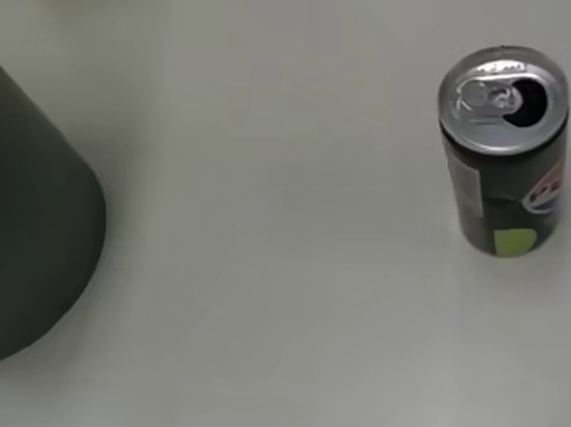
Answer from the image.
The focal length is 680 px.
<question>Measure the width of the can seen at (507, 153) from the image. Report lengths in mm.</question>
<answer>49 mm</answer>
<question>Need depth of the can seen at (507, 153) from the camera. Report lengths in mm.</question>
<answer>266 mm</answer>
